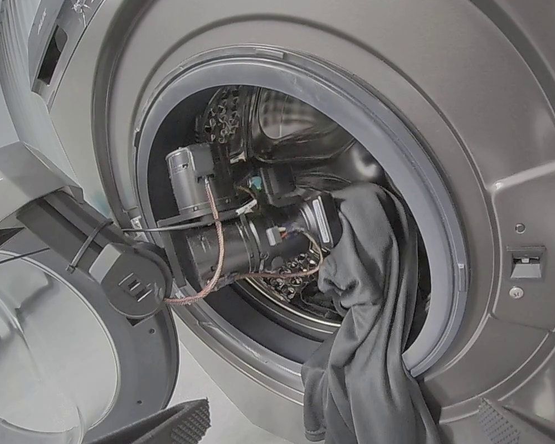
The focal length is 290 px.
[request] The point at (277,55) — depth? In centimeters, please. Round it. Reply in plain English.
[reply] From the viewpoint of this photo, the point at (277,55) is 15 cm away.
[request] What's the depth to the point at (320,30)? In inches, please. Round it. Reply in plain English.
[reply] The camera is separated from the point at (320,30) by 5 in.
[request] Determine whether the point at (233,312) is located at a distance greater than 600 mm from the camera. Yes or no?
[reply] No
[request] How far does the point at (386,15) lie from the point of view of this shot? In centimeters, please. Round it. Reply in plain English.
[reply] In camera coordinates, the point at (386,15) has a depth of 11 cm.
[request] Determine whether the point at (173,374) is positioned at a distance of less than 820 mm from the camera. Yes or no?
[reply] Yes
